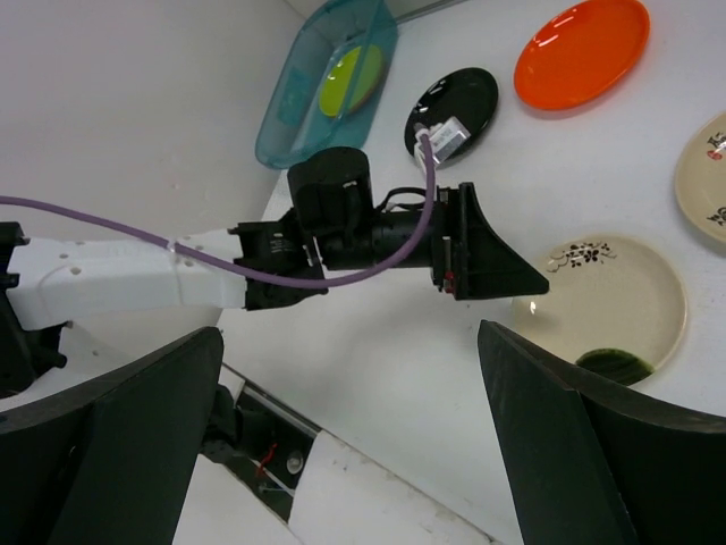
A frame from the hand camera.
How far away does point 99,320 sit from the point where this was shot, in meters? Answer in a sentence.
From the lens, point 99,320 is about 0.764 meters away.
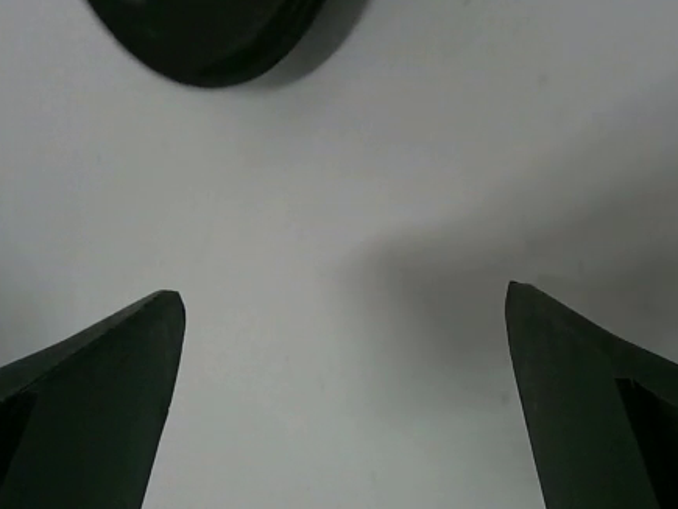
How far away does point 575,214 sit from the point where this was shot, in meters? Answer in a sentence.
From the lens, point 575,214 is about 0.151 meters away.
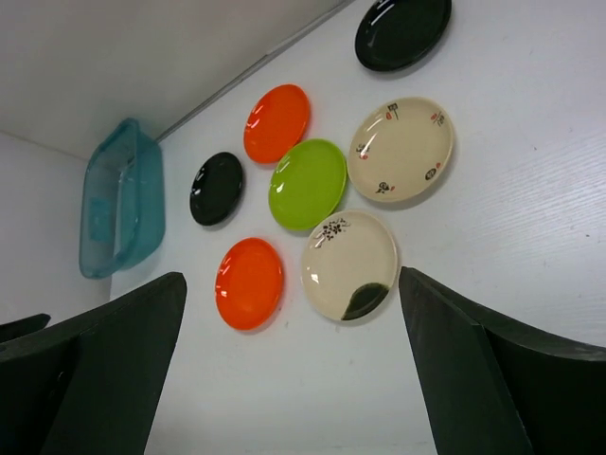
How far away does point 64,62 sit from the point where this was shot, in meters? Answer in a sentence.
From the lens, point 64,62 is about 0.725 meters away.
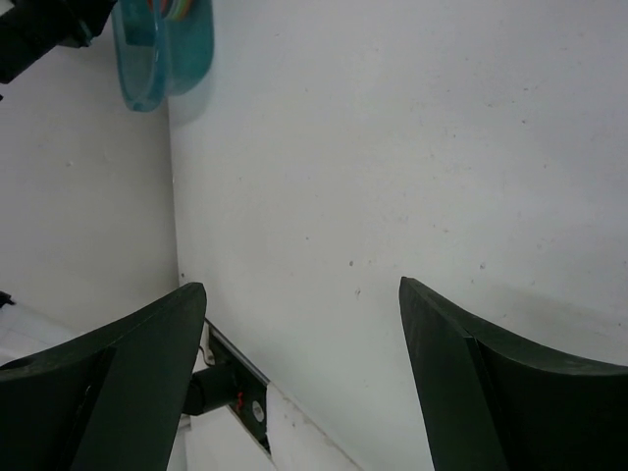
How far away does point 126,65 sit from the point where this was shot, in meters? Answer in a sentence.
From the lens, point 126,65 is about 0.636 meters away.
